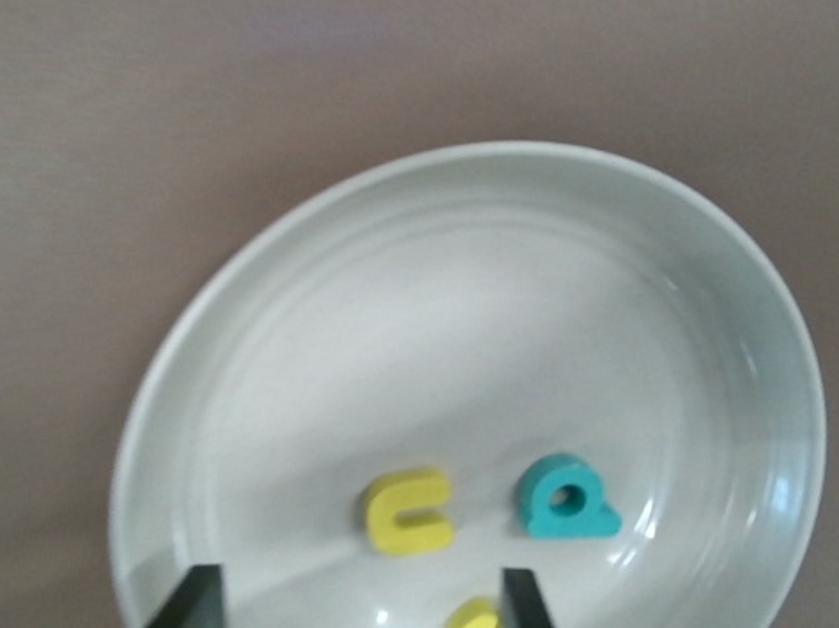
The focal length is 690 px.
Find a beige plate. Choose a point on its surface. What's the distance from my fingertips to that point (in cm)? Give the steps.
Where the fingertips would meet: at (366, 600), depth: about 16.4 cm
Beige plate: at (195, 384), depth: about 17.2 cm
Ahead = object depth - fingertip depth = 17.2 - 16.4 = 0.8 cm
Right of the fingertips: about -4.3 cm
Down from the fingertips: about -5.1 cm
Straight-line distance = sqrt(ahead^2 + right^2 + down^2) = sqrt(0.8^2 + (-4.3)^2 + (-5.1)^2) = 6.7 cm
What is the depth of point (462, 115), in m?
0.184
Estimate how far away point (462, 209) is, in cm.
17.7
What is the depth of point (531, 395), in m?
0.203
